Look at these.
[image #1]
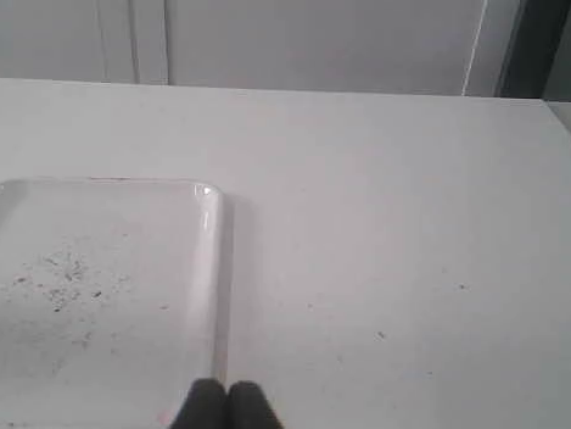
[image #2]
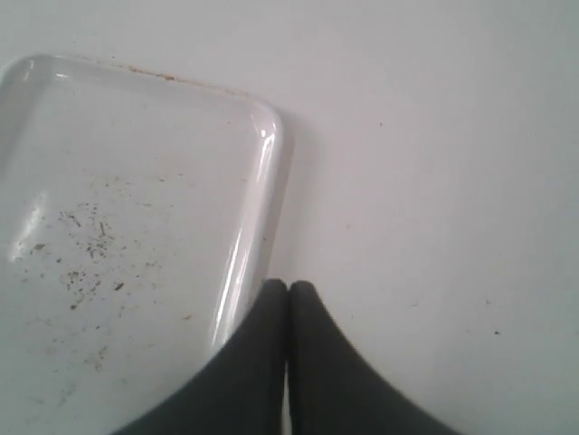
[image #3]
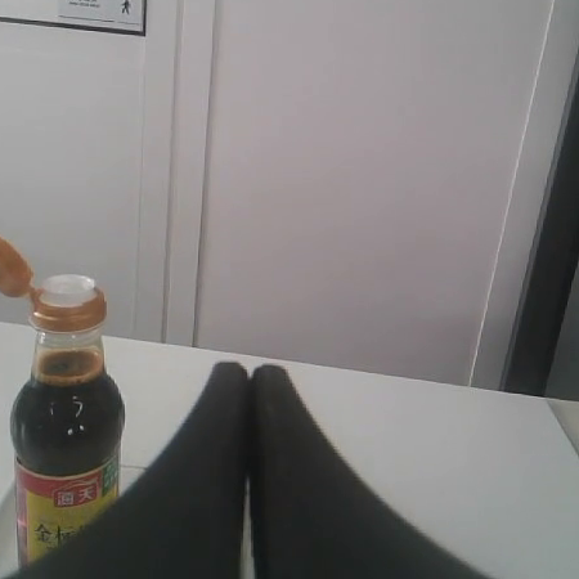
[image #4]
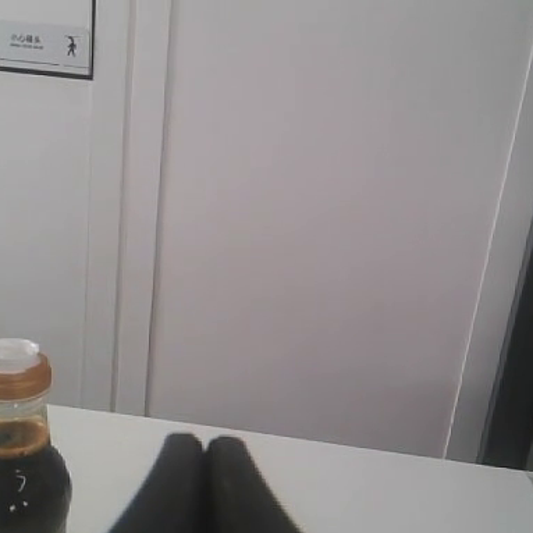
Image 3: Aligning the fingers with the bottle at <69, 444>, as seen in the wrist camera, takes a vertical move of 162 millimetres down.
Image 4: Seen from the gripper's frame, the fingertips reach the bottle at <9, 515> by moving 99 millimetres left, 158 millimetres down and 200 millimetres forward.
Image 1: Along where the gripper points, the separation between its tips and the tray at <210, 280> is 275 millimetres.
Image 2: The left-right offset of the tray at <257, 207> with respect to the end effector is 18 millimetres left.
